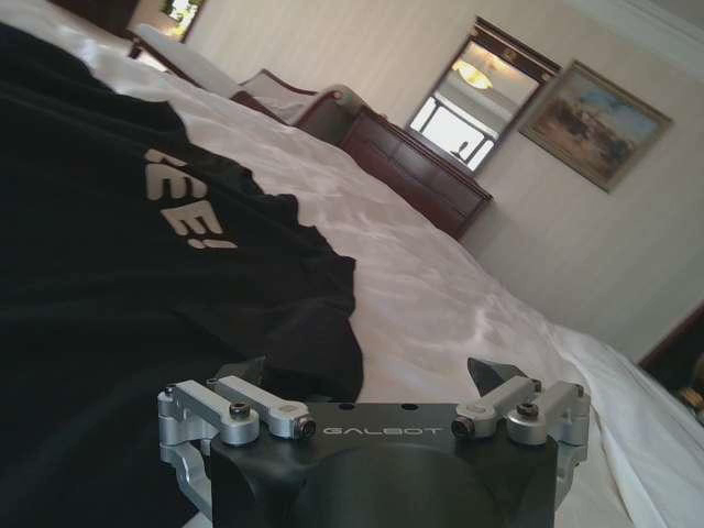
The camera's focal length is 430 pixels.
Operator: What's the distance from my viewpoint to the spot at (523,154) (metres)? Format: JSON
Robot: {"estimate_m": 3.19}
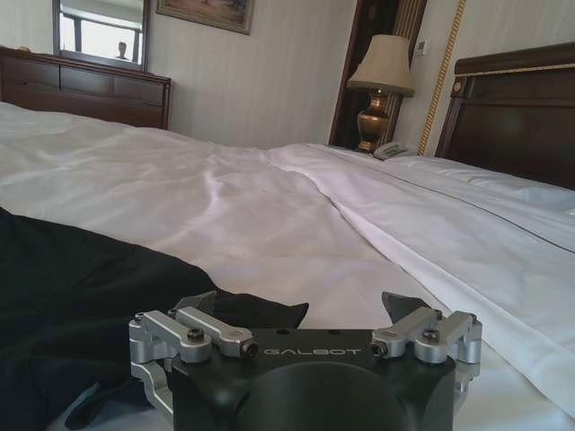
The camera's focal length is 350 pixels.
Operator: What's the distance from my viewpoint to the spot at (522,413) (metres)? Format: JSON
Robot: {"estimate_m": 0.23}
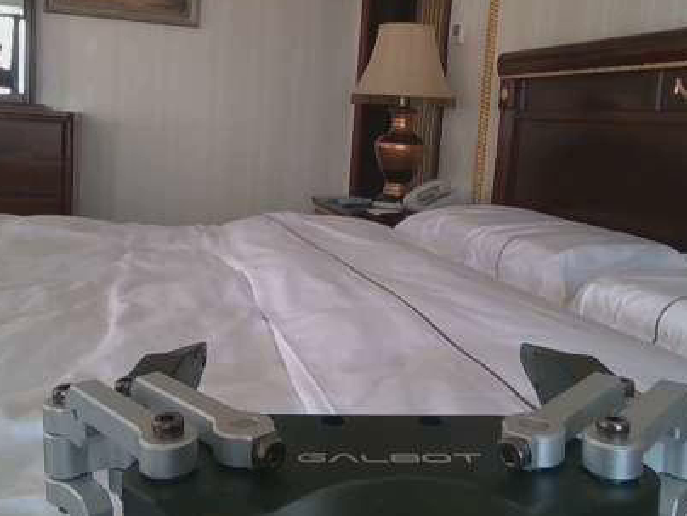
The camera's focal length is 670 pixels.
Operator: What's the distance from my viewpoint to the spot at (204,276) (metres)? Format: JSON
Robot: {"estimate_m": 1.24}
